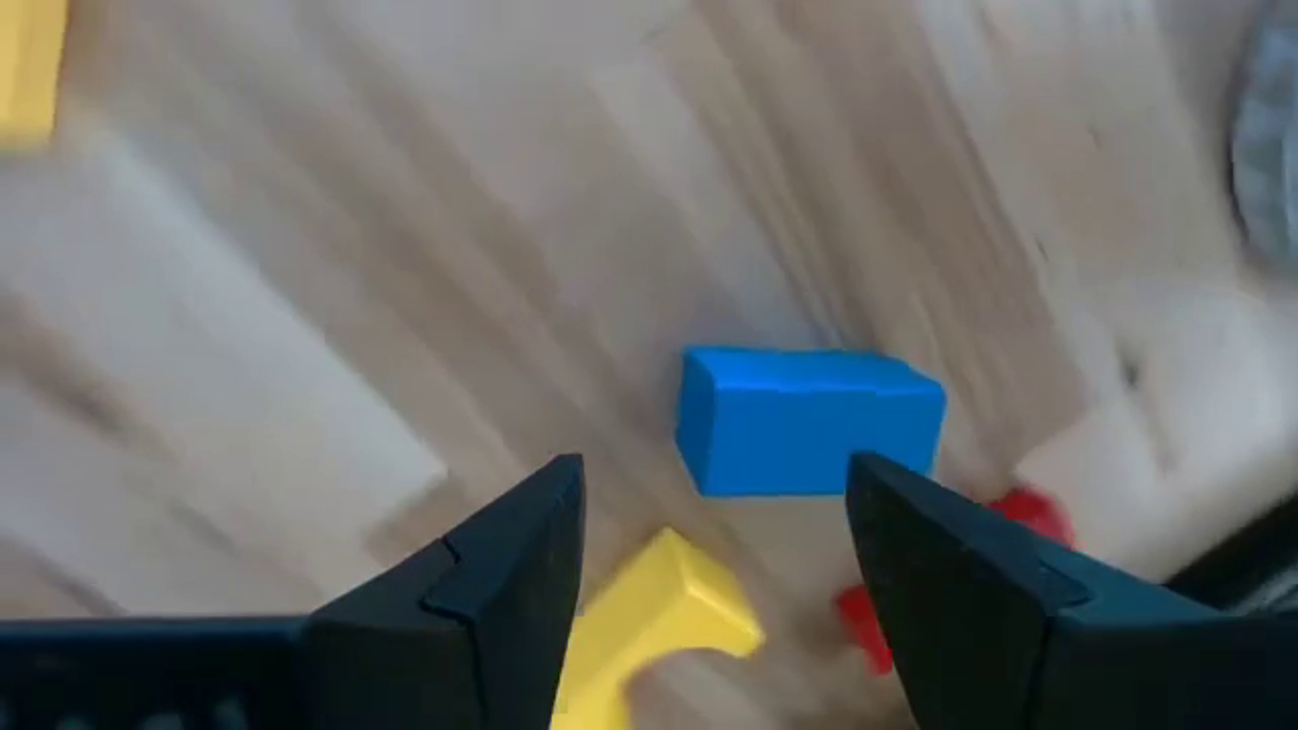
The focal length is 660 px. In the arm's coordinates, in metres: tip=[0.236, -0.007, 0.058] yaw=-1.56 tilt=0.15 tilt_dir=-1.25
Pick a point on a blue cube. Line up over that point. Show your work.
Blue cube: at (781, 408)
Going straight down, the gripper lands at: (660, 347)
Offset right in the image ≈ 0.025 m
Offset up in the image ≈ -0.006 m
Image right, in the arm's axes = (cos(yaw), sin(yaw)) = (cos(-1.56), sin(-1.56)) = (0.011, -1.000)
Image up, in the arm's axes = (-sin(yaw), cos(yaw)) = (1.000, 0.011)
Move = offset right × image right + offset up × image up = 0.025 × (0.011, -1.000) + (-0.006) × (1.000, 0.011) = (-0.006, -0.025) m
Target = tip + move = (0.236, -0.007) + (-0.006, -0.025) = (0.230, -0.032) m
Length of the move = √((-0.006)² + (-0.025)²) = 0.026 m
Lined up before the move (within 0.02 m)? 0.026 ≥ 0.02, so no
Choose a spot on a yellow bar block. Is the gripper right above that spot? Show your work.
Yellow bar block: at (670, 609)
Going straight down, the gripper lands at: (660, 347)
Offset right in the image ≈ -0.001 m
Offset up in the image ≈ -0.064 m
Image right, in the arm's axes = (cos(yaw), sin(yaw)) = (cos(-1.56), sin(-1.56)) = (0.011, -1.000)
Image up, in the arm's axes = (-sin(yaw), cos(yaw)) = (1.000, 0.011)
Move = offset right × image right + offset up × image up = -0.001 × (0.011, -1.000) + (-0.064) × (1.000, 0.011) = (-0.064, 0.000) m
Target = tip + move = (0.236, -0.007) + (-0.064, 0.000) = (0.172, -0.007) m
Length of the move = √((-0.064)² + 0.000²) = 0.064 m
Lined up (within 0.02 m)? 0.064 ≥ 0.02, so no
